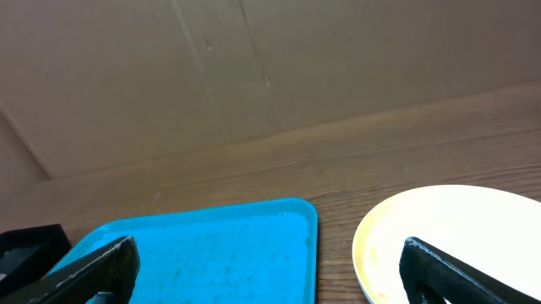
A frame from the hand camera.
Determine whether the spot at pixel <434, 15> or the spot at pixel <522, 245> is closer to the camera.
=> The spot at pixel <522, 245>
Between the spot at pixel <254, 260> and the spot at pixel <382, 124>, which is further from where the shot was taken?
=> The spot at pixel <382, 124>
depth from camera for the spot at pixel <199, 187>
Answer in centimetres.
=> 54.0 cm
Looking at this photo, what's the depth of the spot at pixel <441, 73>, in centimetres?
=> 52.1 cm
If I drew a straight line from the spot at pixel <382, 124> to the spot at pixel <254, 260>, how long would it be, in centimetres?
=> 35.8 cm
